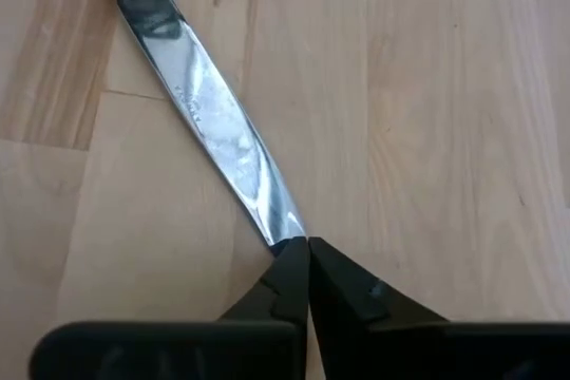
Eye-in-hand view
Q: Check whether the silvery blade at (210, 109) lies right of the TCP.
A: no
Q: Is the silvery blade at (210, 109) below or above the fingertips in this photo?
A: above
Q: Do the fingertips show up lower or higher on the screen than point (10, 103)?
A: lower
